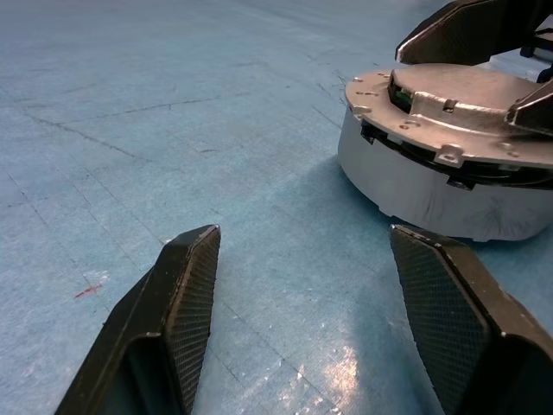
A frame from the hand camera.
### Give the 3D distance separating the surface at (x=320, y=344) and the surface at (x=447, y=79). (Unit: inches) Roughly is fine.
I'd say 4 inches.

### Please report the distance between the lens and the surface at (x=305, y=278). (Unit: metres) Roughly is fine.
The depth is 0.11 metres.

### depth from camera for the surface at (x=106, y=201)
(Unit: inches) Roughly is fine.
That's 5 inches.

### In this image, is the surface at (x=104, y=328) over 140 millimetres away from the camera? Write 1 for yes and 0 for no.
0

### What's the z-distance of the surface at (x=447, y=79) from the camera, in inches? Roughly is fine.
It's 5 inches away.

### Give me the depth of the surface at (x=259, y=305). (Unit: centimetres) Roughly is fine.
About 10 centimetres from the camera.

